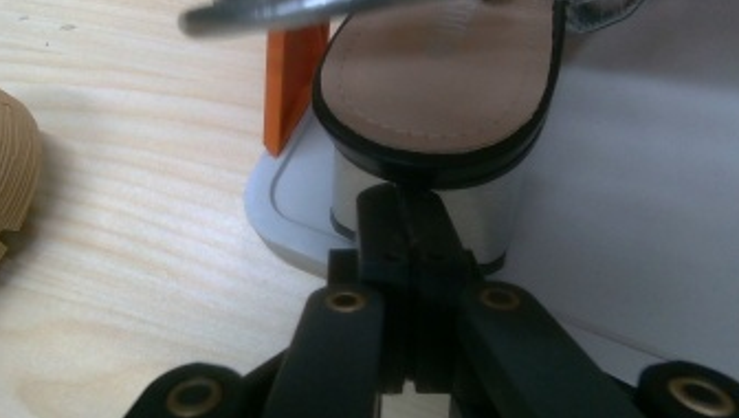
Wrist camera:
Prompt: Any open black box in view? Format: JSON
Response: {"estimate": false}

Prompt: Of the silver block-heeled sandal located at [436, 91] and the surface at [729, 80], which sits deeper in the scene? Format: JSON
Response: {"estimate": "surface at [729, 80]"}

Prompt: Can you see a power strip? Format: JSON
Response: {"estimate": false}

